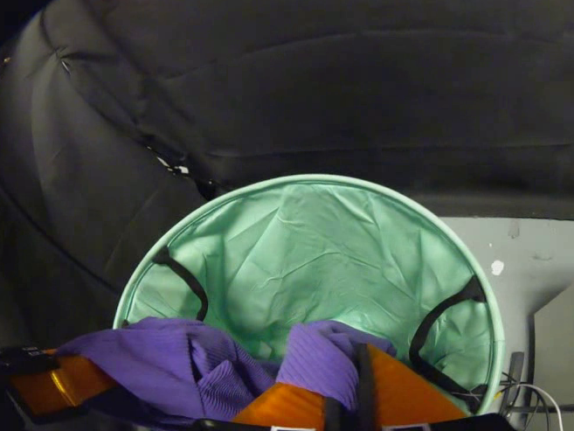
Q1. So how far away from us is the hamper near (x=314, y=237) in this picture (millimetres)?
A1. 389 mm

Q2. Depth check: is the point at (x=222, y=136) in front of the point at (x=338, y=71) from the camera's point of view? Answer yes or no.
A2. no

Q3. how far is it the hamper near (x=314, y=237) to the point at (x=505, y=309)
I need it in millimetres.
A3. 652 mm

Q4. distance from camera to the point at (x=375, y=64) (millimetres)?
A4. 514 mm

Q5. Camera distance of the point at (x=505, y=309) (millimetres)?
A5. 570 mm

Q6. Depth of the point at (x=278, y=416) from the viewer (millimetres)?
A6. 75 mm

